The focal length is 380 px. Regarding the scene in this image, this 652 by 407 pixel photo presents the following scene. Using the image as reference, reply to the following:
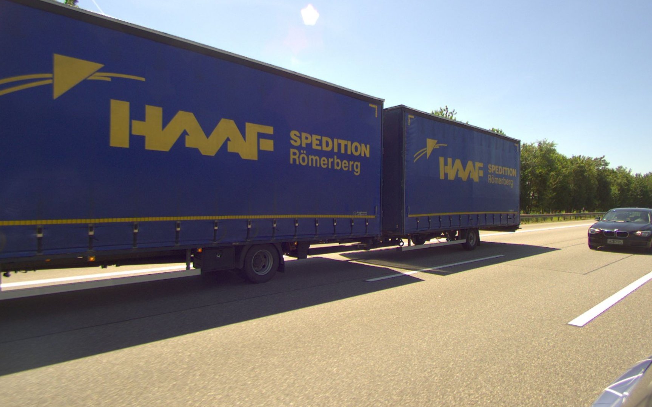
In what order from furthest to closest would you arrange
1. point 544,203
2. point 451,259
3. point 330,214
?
1. point 544,203
2. point 451,259
3. point 330,214

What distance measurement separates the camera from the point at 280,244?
7321 millimetres

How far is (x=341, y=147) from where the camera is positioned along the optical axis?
8.24m

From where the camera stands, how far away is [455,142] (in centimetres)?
1158

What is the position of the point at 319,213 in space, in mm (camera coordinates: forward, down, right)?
(7774, 203, -129)

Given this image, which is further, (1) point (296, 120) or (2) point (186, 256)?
(1) point (296, 120)

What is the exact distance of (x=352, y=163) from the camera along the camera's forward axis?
27.8ft

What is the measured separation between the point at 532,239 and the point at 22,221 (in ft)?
55.9

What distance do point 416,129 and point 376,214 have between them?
2718mm

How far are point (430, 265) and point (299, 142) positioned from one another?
4326 mm

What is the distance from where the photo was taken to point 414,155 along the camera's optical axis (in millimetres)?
10077

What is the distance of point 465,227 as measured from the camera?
1220 cm

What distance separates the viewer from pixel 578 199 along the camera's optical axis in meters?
55.9

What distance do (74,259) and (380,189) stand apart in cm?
631

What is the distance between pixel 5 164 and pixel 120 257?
79.4 inches

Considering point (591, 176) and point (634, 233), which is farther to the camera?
point (591, 176)

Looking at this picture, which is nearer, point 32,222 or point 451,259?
point 32,222

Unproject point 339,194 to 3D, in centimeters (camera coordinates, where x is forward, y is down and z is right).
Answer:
(820, -18, 28)

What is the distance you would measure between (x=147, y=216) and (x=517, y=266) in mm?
8014

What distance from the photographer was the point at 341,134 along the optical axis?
826 centimetres

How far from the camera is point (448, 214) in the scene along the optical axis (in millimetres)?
11277

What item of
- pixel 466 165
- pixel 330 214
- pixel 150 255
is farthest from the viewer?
pixel 466 165

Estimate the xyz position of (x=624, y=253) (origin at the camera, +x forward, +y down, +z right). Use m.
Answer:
(11.44, 1.44, 8.85)
